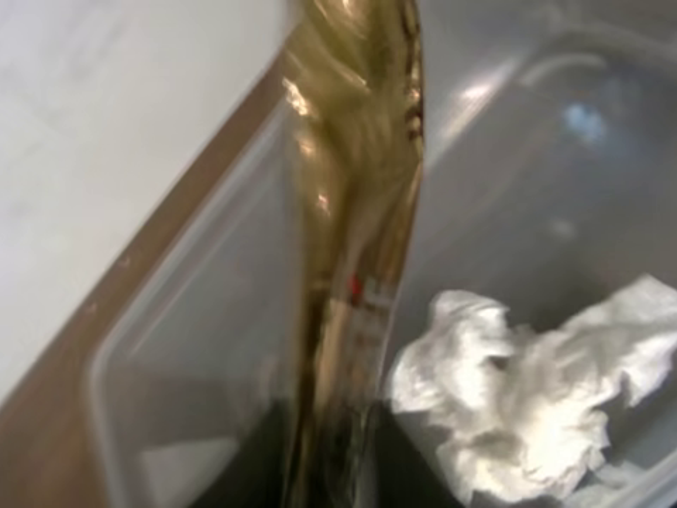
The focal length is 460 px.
- Depth estimate for the spot at pixel [554, 274], please. (in inches) Leave out the unit.
= 8.8
- Give me the depth of the spot at pixel [447, 284]. (in inches) Leave out the unit.
= 9.9
- So how far away from us is the spot at pixel [140, 171] in this picture (inches)? Leave out the unit.
= 16.0
